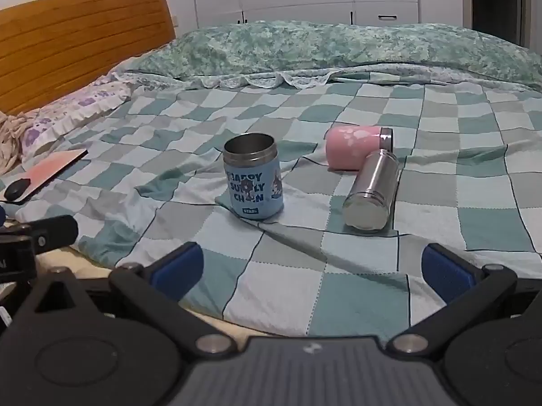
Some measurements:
If the photo is rotated 180 degrees, on which side of the blue printed cup @ (251, 161) does the pink cup @ (349, 145) appear, left or right?
=> left
To keep a napkin apart from the wooden headboard @ (54, 29), which side of the photo, left or right, should it be placed on?
=> right
